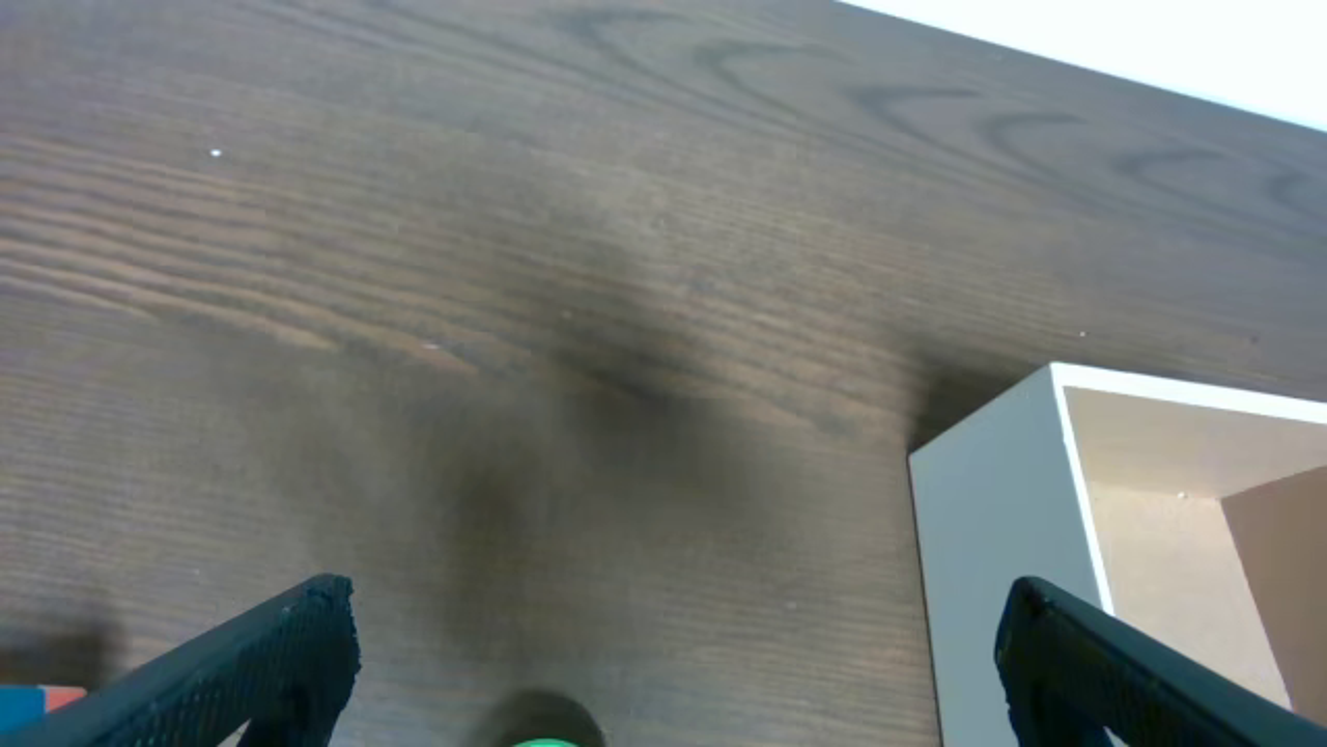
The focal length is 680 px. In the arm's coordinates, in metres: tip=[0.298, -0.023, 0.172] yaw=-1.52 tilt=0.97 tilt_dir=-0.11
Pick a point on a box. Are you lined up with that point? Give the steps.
Box: pixel (1126, 486)
Spot straight below the gripper: (557, 691)
Offset right in the picture ≈ 0.282 m
Offset up in the picture ≈ 0.100 m
Picture right, in the arm's axes = (cos(yaw), sin(yaw)) = (cos(-1.52), sin(-1.52)) = (0.051, -0.999)
Picture up, in the arm's axes = (-sin(yaw), cos(yaw)) = (0.999, 0.051)
Move = offset right × picture right + offset up × picture up = 0.282 × (0.051, -0.999) + 0.100 × (0.999, 0.051) = (0.114, -0.277) m
Goal = tip + move = (0.298, -0.023) + (0.114, -0.277) = (0.412, -0.300) m
Length of the move = √(0.114² + (-0.277)²) = 0.300 m
Lined up (within 0.02 m)? 0.300 ≥ 0.02, so no
